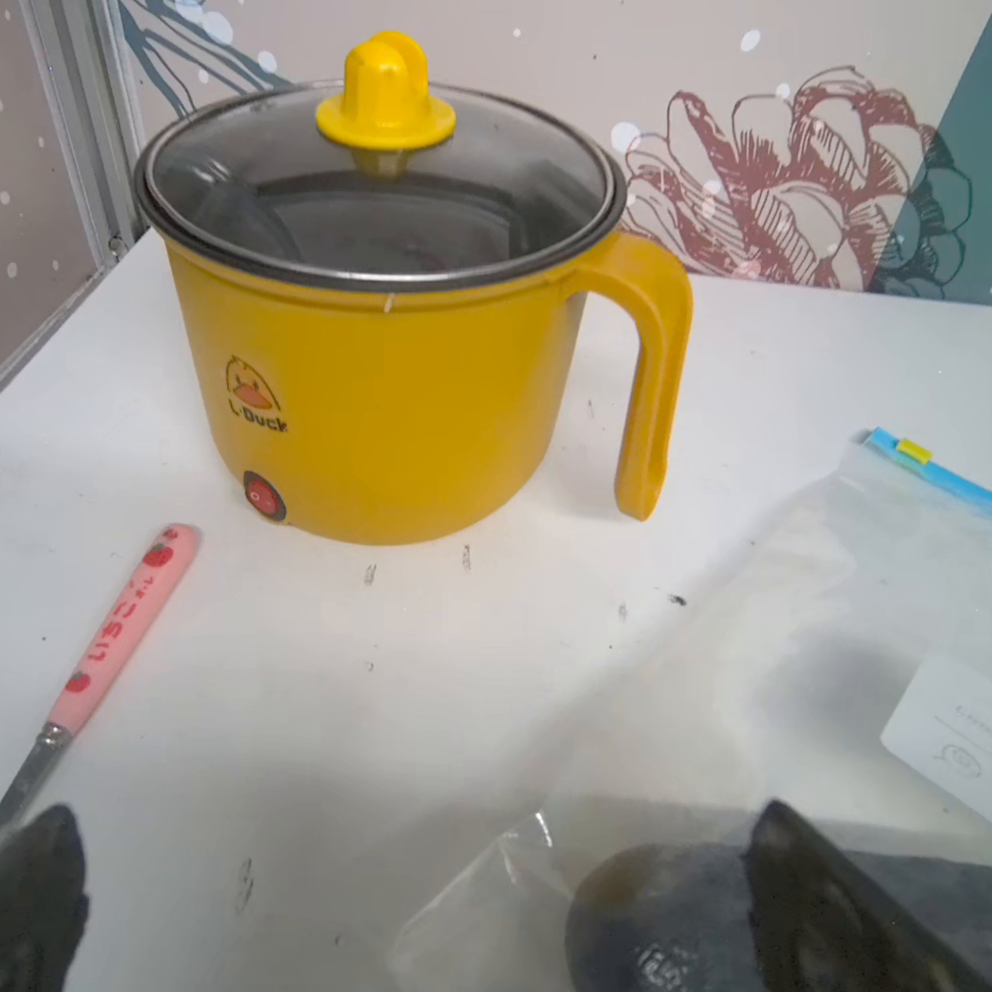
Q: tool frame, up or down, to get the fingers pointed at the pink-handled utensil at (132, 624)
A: The gripper should go down.
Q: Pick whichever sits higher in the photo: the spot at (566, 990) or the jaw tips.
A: In the photo, the jaw tips appear higher than the spot at (566, 990).
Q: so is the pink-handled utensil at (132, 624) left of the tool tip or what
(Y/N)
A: Y.
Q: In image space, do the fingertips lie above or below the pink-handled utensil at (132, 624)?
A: The fingertips appear below the pink-handled utensil at (132, 624) in the camera image.
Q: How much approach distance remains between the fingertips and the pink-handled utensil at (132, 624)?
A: Roughly 0.12 m ahead of the tips.
